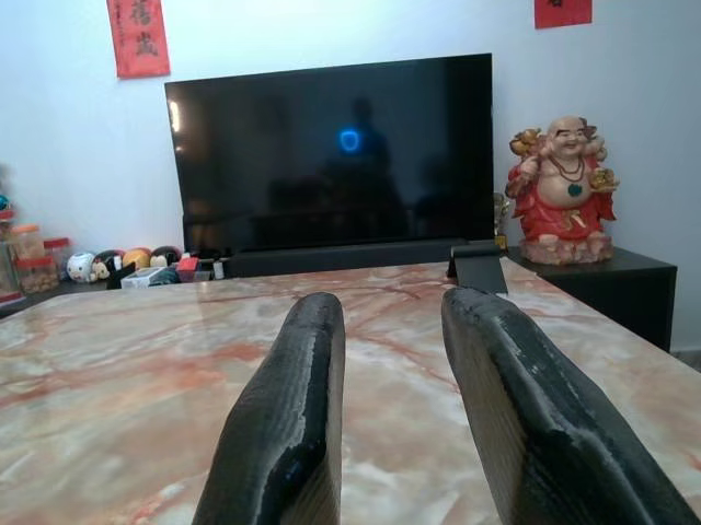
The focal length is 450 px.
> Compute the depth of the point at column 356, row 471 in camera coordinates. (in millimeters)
Estimated at 281 mm.
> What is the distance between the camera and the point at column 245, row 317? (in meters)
About 0.608 m from the camera.
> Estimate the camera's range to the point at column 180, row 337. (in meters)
Somewhere near 0.554 m.
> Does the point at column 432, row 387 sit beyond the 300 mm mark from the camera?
Yes.
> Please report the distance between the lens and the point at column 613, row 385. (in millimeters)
The camera is 356 mm from the point at column 613, row 385.
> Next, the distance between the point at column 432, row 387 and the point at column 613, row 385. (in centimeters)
I'd say 14.5 cm.
